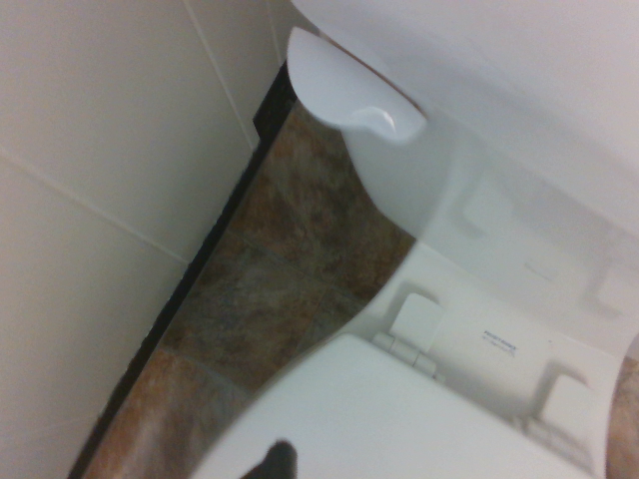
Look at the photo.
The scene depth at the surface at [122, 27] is 18.1 inches.
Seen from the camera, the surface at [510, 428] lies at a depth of 18.1 inches.
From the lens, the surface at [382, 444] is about 18.0 inches away.
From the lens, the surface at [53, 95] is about 16.6 inches away.
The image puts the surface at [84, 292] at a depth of 23.4 inches.
